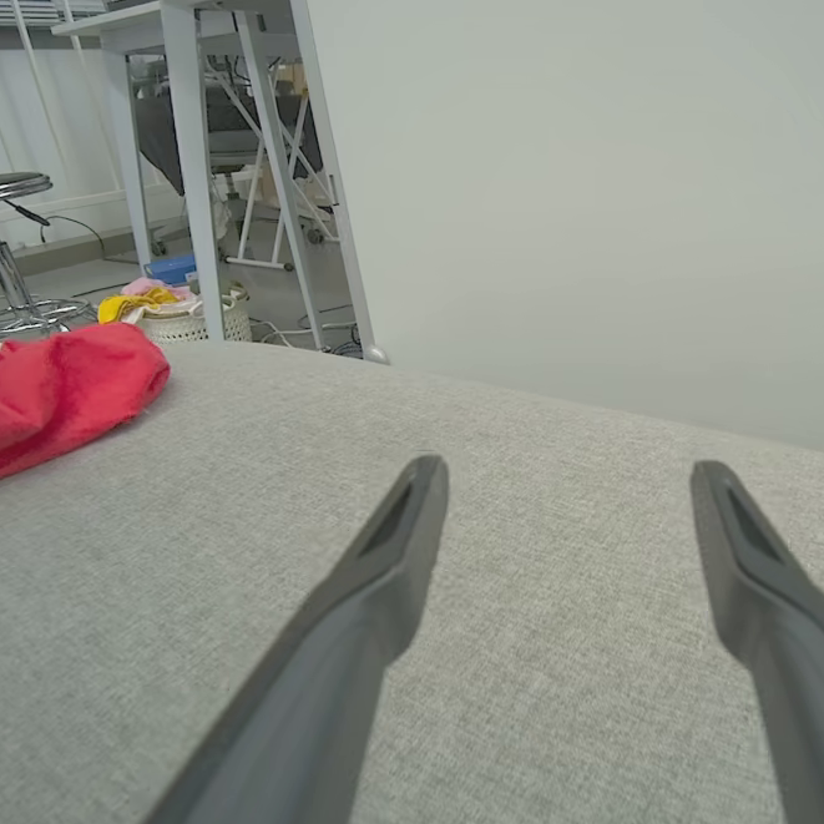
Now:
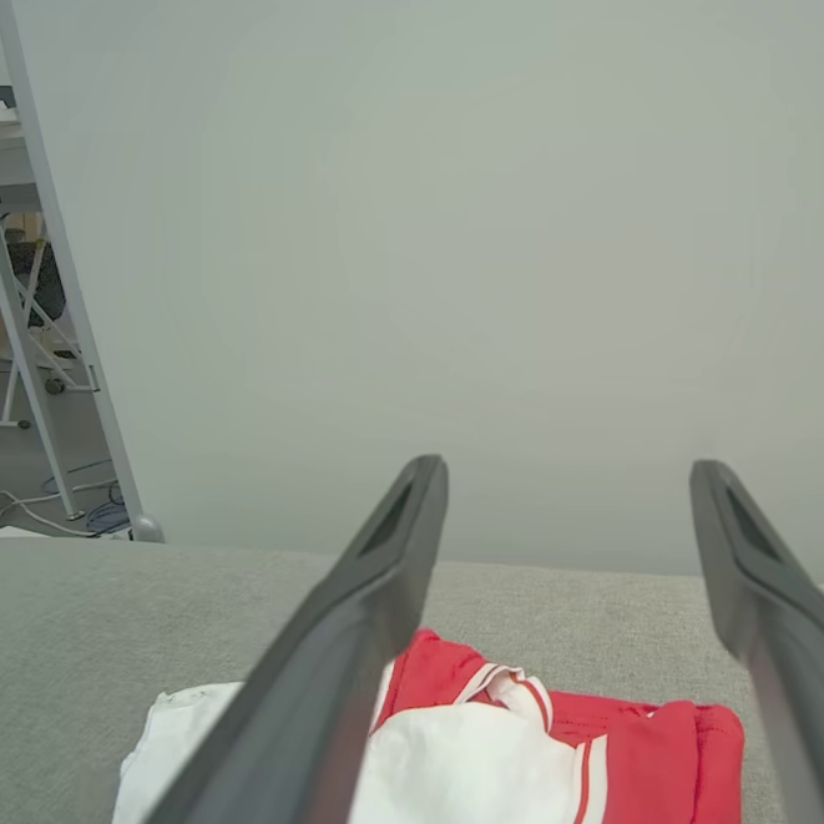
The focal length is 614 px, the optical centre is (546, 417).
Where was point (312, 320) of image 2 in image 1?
[568, 113]
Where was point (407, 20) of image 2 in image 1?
out of view
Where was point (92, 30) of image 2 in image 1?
out of view
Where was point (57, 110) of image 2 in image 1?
out of view
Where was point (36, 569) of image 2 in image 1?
[253, 369]
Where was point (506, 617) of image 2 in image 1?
out of view
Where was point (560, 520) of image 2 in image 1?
out of view
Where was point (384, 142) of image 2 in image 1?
out of view
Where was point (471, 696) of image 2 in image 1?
out of view
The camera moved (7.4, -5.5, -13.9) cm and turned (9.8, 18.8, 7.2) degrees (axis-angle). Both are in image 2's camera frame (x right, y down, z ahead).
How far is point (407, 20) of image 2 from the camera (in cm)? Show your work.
Same point in image 1: out of view, so can't triangulate
Depth ≈ 55.7 cm
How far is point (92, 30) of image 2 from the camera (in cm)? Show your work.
Same point in image 1: out of view, so can't triangulate
Depth ≈ 61.9 cm
